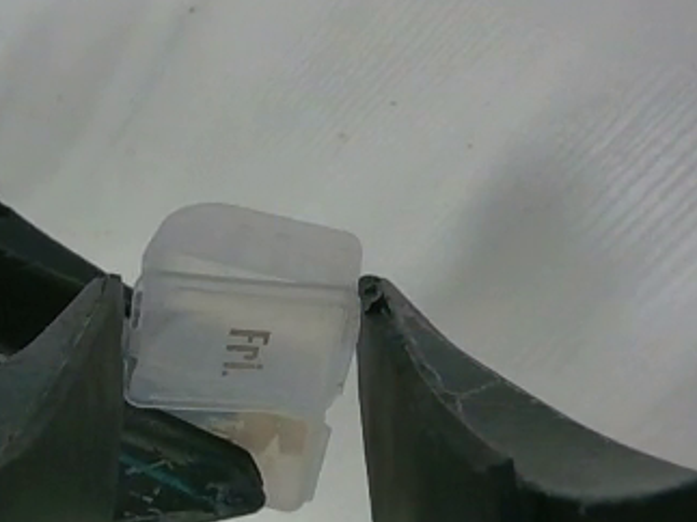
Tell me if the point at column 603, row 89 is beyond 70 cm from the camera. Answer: no
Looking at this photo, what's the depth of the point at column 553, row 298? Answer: 29.7 cm
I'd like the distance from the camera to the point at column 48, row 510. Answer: 8.6 cm
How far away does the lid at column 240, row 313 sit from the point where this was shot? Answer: 15.0 cm
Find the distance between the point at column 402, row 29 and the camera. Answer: 33.6 cm
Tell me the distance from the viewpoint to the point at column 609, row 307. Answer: 28.7 cm
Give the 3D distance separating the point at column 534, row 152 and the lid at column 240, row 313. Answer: 18.1 cm
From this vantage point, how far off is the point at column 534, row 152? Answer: 30.4 cm
